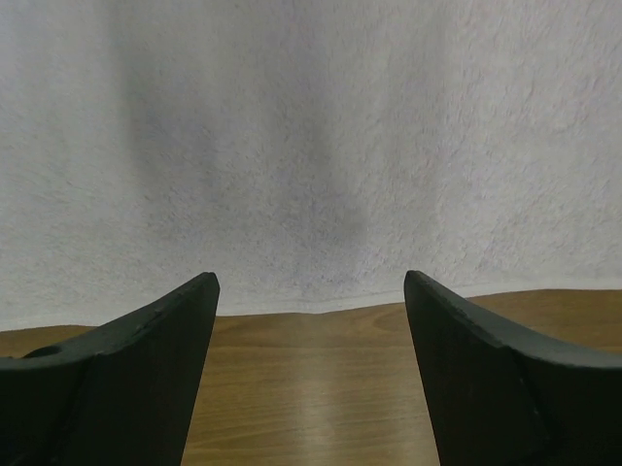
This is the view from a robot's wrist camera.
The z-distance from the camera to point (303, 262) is 19.3cm.
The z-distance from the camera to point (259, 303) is 19.9cm.
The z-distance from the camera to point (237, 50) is 16.0cm.
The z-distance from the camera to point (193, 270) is 19.1cm.
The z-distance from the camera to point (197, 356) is 12.3cm.
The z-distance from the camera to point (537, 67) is 16.9cm.
